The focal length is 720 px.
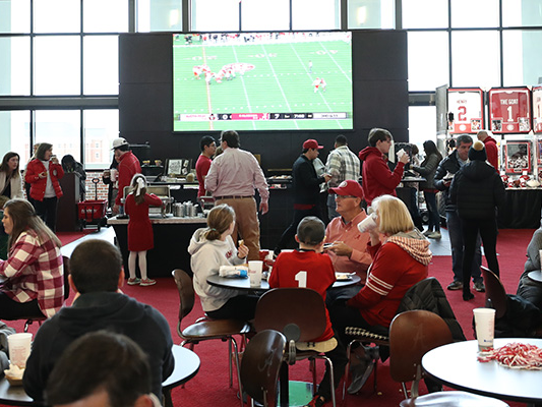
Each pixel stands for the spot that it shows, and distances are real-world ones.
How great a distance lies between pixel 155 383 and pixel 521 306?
2603mm

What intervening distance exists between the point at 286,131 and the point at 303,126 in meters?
0.31

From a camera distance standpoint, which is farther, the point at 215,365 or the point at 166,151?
the point at 166,151

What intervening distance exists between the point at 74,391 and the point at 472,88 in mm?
13533

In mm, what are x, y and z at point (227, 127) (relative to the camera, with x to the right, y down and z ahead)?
(-766, -1323, 12539)

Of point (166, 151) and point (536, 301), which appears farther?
point (166, 151)

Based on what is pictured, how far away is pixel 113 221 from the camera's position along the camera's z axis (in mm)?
7898

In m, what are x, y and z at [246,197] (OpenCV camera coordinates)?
(-0.27, -0.06, 7.83)

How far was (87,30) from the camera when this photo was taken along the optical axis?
15.4 metres

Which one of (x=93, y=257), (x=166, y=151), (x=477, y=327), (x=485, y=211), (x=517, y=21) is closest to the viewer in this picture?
(x=93, y=257)

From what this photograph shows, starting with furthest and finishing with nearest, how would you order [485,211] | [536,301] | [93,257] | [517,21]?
1. [517,21]
2. [485,211]
3. [536,301]
4. [93,257]

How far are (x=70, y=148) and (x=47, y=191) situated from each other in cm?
614

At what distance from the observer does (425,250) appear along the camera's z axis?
159 inches

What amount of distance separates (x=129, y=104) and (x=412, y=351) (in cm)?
1014

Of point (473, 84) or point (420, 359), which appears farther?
point (473, 84)

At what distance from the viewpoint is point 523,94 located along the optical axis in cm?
1392

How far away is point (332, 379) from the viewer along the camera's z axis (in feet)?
12.1

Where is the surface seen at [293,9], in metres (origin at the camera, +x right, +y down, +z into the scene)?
(0.47, -4.08, 15.15)

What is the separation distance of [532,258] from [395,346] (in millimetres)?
2116

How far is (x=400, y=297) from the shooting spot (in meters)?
3.99

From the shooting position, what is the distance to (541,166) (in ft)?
43.6

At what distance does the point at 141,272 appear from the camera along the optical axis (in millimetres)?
7864

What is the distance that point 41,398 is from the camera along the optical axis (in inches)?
86.4
